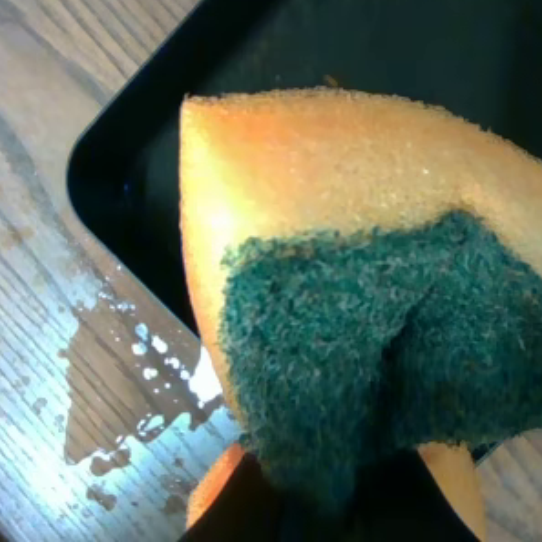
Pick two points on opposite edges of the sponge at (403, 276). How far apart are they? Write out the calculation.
Physical size ≈ 4.7 cm
Endpoints: (328, 90), (471, 444)
Apparent size = √((471 - 328)² + (444 - 90)²) = 382 px
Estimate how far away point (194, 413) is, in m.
0.26
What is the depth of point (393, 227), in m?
0.06
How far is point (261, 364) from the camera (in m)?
0.06
